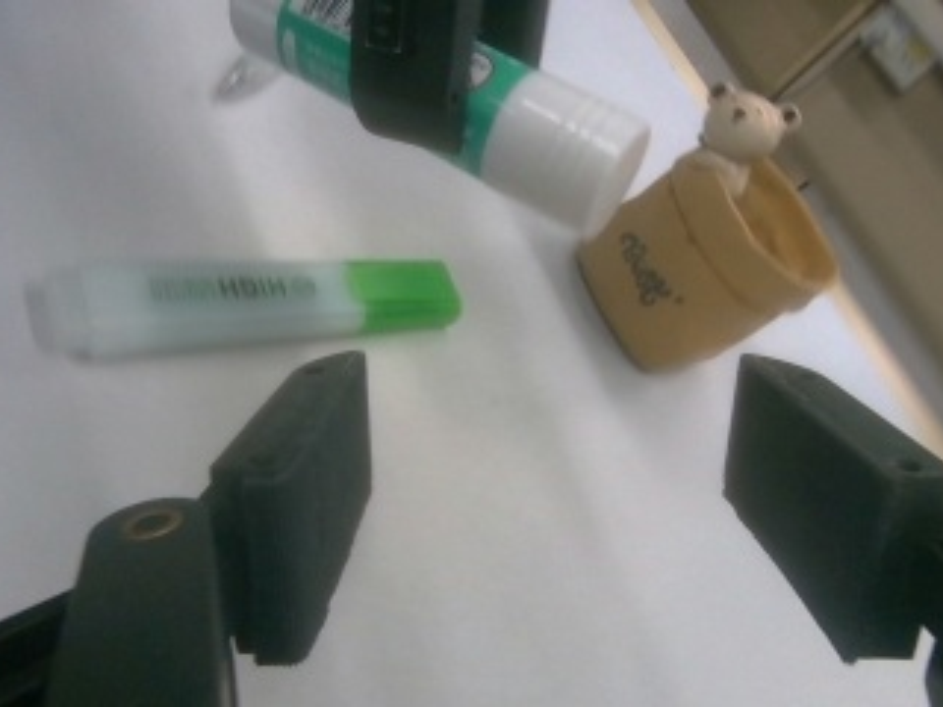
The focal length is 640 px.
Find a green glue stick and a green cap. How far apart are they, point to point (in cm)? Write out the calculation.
Green glue stick: at (116, 310), depth ≈ 15.7 cm
Green cap: at (402, 290), depth ≈ 21.2 cm
Difference in the image plane ≈ 6.4 cm
Depth difference = 21.2 - 15.7 = 5.5 cm
Total distance = √(difference in the image plane² + depth difference²) = √(6.4² + 5.5²) = 8.4 cm
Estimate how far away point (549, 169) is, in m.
0.12
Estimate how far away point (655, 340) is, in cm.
26.8
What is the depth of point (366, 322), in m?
0.20
